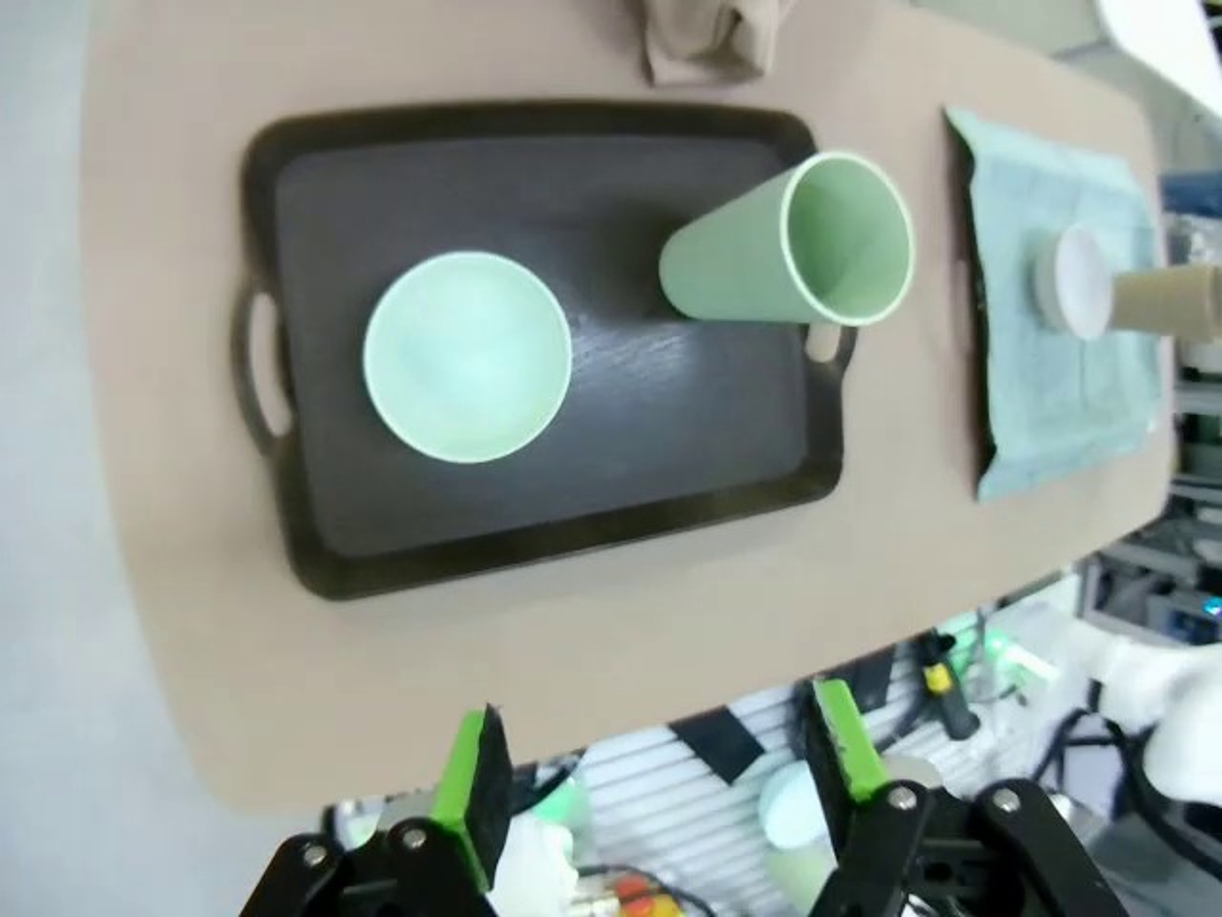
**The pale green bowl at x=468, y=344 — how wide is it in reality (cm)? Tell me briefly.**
The real width of the pale green bowl at x=468, y=344 is roughly 12.0 cm.

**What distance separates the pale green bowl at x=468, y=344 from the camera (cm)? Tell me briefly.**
The range from the camera to the pale green bowl at x=468, y=344 is 39.4 cm.

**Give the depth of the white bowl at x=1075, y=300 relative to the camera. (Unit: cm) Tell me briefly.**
From where the picture was taken, the white bowl at x=1075, y=300 is about 56.4 cm away.

